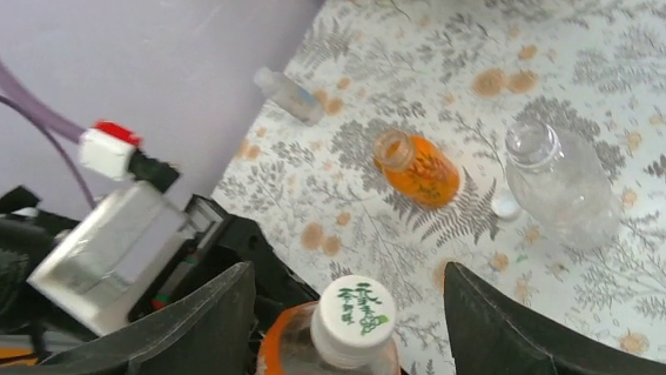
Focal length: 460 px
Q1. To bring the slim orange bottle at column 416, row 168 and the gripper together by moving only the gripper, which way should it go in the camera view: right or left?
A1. right

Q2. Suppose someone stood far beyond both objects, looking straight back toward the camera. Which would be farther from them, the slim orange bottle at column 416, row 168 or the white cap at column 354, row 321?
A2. the white cap

